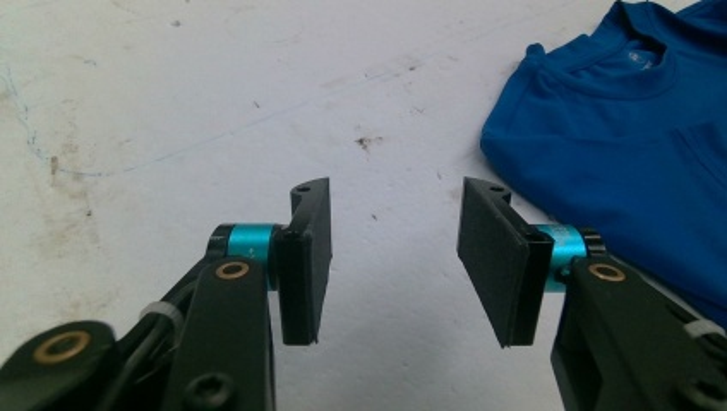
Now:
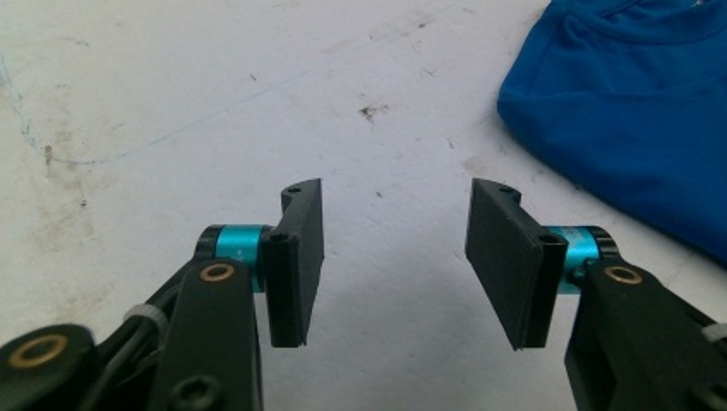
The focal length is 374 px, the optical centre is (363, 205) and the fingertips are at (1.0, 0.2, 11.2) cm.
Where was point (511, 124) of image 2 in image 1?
[493, 159]
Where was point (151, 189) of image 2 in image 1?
[157, 202]
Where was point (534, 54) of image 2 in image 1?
[511, 100]
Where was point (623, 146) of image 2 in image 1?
[589, 183]
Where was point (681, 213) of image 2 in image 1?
[639, 243]
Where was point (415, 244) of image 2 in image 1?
[407, 262]
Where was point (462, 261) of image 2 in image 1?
[448, 278]
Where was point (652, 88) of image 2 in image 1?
[611, 135]
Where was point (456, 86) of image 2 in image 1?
[443, 124]
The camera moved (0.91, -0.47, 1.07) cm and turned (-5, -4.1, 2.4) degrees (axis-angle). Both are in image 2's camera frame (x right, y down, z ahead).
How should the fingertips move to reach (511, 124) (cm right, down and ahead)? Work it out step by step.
Match in image 1: (493, 159)
Lens distortion: small
Corrected for the turn = (493, 159) rotated by (5, 4.1, -2.4) degrees = (523, 117)
Parallax in x = 523 - 511 = 12 px
Pixels from centre = 523 - 363 = 160 px
Depth = (focal length × move right - pixels from centre × move ahead) / parallax = (374 × 0.91 - 160 × 1.07) / 12 = (340.34 - 171.2) / 12 = 169.14 / 12 = 14.1 cm
Right of the camera = (x - centre x) × depth / focal length = (511 - 363) × 14.1 / 374 = 5.6 cm
Down from the camera = (y - centre y) × depth / focal length = (124 - 205) × 14.1 / 374 = -3.1 cm
From the fingertips = (right, down, depth) - fingertips = (5.6, -3.1, 14.1) - (1.0, 0.2, 11.2) = (4.6, -3.3, 2.9) cm
Would the fingertips close on that exact spot? no
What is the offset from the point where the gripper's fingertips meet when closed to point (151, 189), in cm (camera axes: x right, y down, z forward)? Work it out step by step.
Match in image 1: (157, 202)
Lens distortion: small
Corrected for the turn = (157, 202) rotated by (5, 4.1, -2.4) degrees = (189, 178)
Parallax in x = 189 - 151 = 38 px
Pixels from centre = 189 - 363 = -174 px
Depth = (focal length × move right - pixels from centre × move ahead) / parallax = (374 × 0.91 - (-174) × 1.07) / 38 = (340.34 - (-186.18)) / 38 = 526.52 / 38 = 13.9 cm
Right of the camera = (x - centre x) × depth / focal length = (151 - 363) × 13.9 / 374 = -7.9 cm
Down from the camera = (y - centre y) × depth / focal length = (189 - 205) × 13.9 / 374 = -0.6 cm
From the fingertips = (right, down, depth) - fingertips = (-7.9, -0.6, 13.9) - (1.0, 0.2, 11.2) = (-8.9, -0.8, 2.7) cm
Would the fingertips close on that exact spot? no
